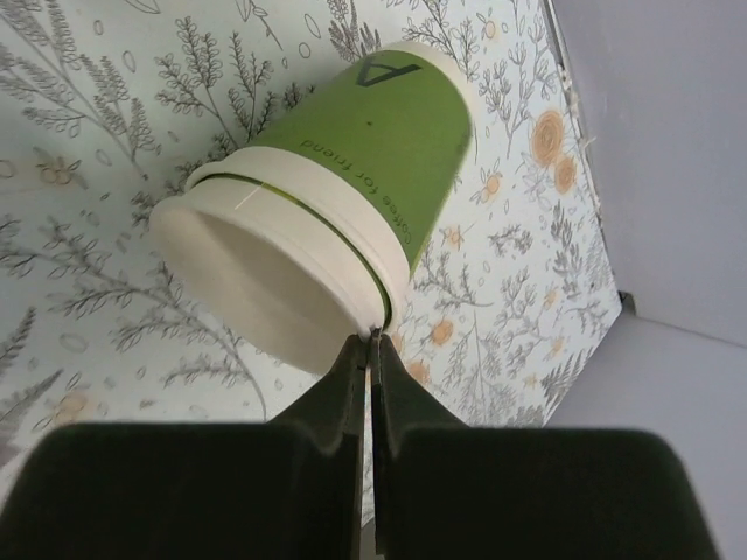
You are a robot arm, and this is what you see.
(1) Next: overall length of the outer cup. Answer in cm.
Solution: 13.4 cm
(2) More than 18 cm wide: is that true of the outer cup? Return a boolean.
Solution: False
